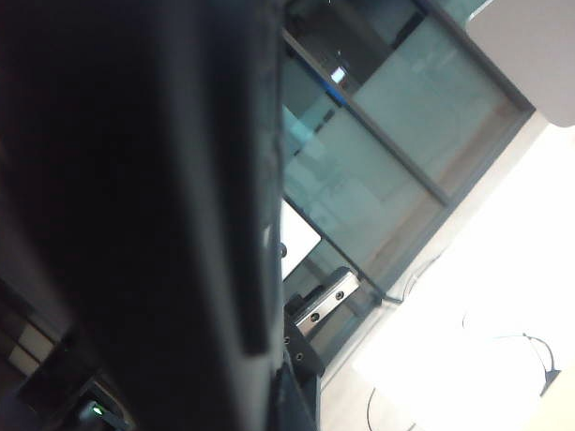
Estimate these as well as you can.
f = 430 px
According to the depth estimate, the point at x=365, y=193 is 3.0 m from the camera.
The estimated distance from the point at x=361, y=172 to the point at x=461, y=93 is 0.9 m.
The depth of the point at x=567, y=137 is 1.0 m.
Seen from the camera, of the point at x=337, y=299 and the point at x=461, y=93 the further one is the point at x=461, y=93.
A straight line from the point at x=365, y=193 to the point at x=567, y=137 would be 2.0 m long.
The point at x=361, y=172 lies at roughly 3.0 m from the camera.
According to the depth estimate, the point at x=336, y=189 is 2.9 m from the camera.
